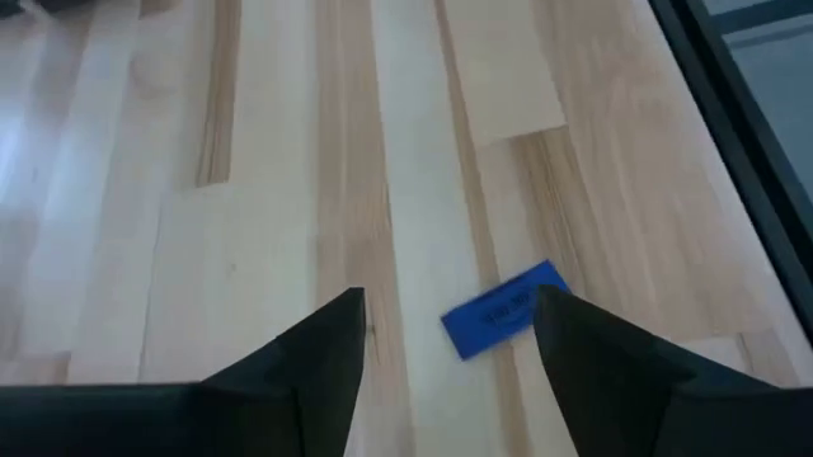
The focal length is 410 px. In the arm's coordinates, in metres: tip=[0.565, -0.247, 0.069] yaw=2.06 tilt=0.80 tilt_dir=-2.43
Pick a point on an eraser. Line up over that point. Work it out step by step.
Eraser: at (504, 311)
Where the gripper would land: (469, 340)
Error right in the image ≈ 0.015 m
Error up in the image ≈ 0.010 m
Image right, in the arm's axes = (cos(yaw), sin(yaw)) = (cos(2.06), sin(2.06)) = (-0.470, 0.883)
Image up, in the arm's axes = (-sin(yaw), cos(yaw)) = (-0.883, -0.470)
Move = error right * image right + error up * image up = 0.015 * (-0.470, 0.883) + 0.010 * (-0.883, -0.470) = (-0.016, 0.009) m
Target = tip + move = (0.565, -0.247) + (-0.016, 0.009) = (0.549, -0.238) m
Length of the move = sqrt((-0.016)^2 + 0.009^2) = 0.018 m
Already lined up (within 0.02 m)? 0.018 < 0.02, so yes
